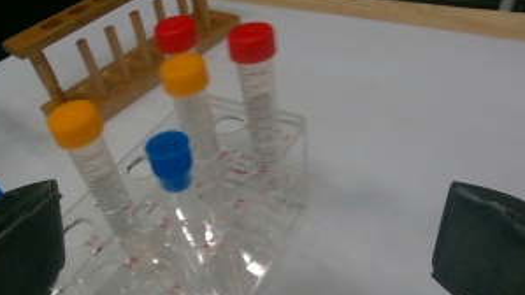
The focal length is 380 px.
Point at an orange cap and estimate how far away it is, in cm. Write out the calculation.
Location: (76, 122)
Edge pixels: (54, 134), (98, 112)
Apparent span = √((98 − 54)² + (134 − 112)²) = 49 px
Actual span ≈ 1.9 cm
Distance = focal length × actual span ÷ apparent span = 380 × 1.9 ÷ 49 = 14.7 cm
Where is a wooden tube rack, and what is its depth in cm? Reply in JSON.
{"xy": [116, 81], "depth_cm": 38.9}
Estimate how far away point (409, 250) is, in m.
0.22
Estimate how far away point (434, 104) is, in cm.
29.8
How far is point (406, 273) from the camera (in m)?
0.21
